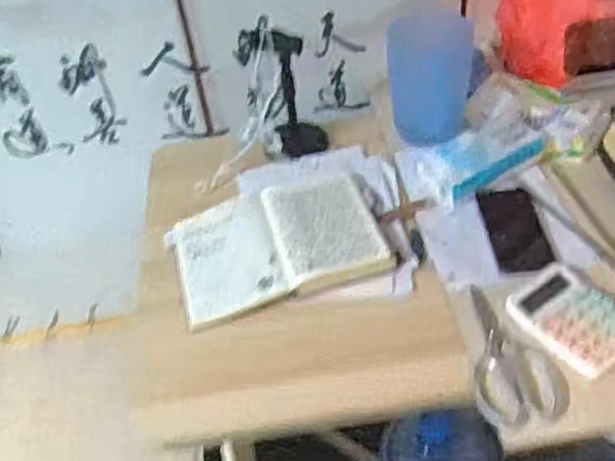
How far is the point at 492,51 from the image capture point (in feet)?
4.242

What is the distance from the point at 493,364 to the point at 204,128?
80.9cm

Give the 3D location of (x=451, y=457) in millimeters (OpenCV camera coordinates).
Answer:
(267, 421, 1254)

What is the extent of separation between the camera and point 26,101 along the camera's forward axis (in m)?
1.343

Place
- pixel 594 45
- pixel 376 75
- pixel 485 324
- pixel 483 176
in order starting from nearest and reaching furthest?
pixel 485 324, pixel 483 176, pixel 594 45, pixel 376 75

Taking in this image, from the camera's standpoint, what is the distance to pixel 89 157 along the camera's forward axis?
141.4 cm

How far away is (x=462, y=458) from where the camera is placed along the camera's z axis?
4.064ft

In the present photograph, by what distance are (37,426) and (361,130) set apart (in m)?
0.775

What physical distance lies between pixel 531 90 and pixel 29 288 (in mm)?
1061

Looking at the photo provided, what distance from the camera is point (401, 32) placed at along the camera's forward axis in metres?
1.083

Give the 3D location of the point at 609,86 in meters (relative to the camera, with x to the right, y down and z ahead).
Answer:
(0.523, -0.250, 1.169)

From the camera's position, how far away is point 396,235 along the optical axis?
3.249ft

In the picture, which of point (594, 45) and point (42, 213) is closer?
point (594, 45)

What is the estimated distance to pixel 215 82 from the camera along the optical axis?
131.5 cm

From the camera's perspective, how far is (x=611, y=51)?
1118 mm

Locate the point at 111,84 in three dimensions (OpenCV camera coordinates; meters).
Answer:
(-0.371, -0.278, 1.328)

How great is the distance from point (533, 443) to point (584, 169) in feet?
1.531

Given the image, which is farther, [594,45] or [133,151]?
[133,151]

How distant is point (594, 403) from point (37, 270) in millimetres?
1132

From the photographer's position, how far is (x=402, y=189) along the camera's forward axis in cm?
107.0

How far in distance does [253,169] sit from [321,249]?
0.770 ft

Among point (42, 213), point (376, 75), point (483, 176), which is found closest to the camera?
point (483, 176)

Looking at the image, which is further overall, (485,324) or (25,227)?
(25,227)
